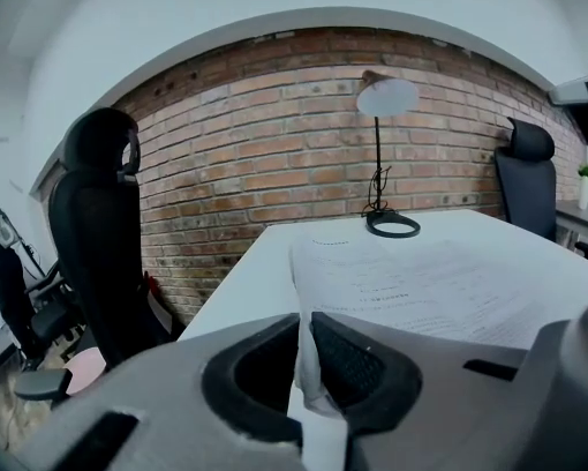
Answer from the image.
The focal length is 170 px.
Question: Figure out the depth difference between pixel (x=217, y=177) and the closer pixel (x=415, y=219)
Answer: About 0.118 m

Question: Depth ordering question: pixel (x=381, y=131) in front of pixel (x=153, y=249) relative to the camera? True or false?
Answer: True

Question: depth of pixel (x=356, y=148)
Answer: About 0.525 m

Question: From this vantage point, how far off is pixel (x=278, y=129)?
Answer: About 0.533 m

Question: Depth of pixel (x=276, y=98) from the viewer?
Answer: About 0.496 m

